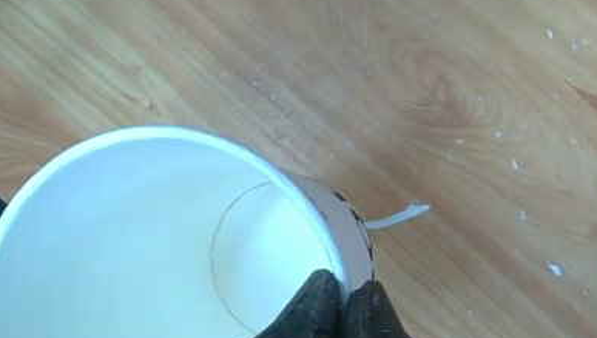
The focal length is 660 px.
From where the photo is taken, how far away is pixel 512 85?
26.7cm

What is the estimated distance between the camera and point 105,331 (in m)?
0.180

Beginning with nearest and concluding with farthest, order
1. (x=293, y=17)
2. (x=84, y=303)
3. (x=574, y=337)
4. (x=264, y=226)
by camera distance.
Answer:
(x=84, y=303) → (x=264, y=226) → (x=574, y=337) → (x=293, y=17)

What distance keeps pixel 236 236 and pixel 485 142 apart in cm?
11.9

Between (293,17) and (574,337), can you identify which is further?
(293,17)

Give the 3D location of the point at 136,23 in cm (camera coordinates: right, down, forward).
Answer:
(-7.1, -6.4, 30.8)

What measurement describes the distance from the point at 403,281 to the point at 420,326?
0.021 metres

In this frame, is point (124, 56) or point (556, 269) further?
point (124, 56)

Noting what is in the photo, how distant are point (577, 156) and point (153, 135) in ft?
0.610

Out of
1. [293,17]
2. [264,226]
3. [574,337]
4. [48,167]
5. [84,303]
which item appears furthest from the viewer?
[293,17]

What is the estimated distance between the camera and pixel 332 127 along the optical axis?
0.941ft

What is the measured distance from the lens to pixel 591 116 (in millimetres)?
260

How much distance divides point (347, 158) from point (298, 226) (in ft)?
0.278

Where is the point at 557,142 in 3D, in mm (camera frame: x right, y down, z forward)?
(107, -11, 263)

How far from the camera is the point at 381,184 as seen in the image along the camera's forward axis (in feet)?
0.925

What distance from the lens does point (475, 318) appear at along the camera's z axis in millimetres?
273

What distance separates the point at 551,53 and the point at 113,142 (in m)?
0.188

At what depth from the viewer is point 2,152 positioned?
0.326m

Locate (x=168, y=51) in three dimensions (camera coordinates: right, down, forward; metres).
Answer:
(-0.056, -0.051, 0.304)

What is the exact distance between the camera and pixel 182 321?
200mm

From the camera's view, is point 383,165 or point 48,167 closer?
point 48,167

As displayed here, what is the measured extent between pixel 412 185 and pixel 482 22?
7.3 centimetres

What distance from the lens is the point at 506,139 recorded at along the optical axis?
268 mm
